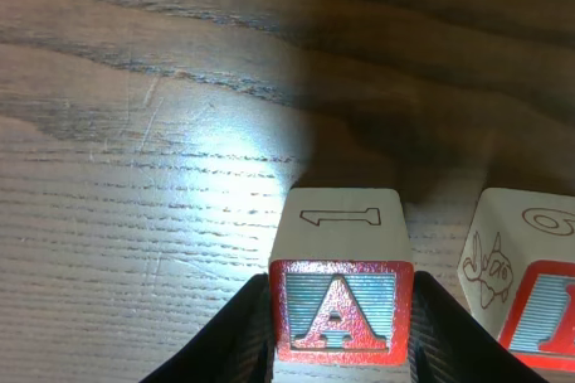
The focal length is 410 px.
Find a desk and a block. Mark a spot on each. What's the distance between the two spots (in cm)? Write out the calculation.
Desk: pixel (127, 56), depth ≈ 9.6 cm
Block: pixel (340, 232), depth ≈ 9.0 cm
Offset in the image plane ≈ 6.4 cm
Depth offset = 9.6 - 9.0 = 0.6 cm
Total distance = √(offset in the image plane² + depth offset²) = √(6.4² + 0.6²) = 6.4 cm
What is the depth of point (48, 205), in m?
0.113
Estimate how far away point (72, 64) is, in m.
0.097
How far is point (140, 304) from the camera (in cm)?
12.8
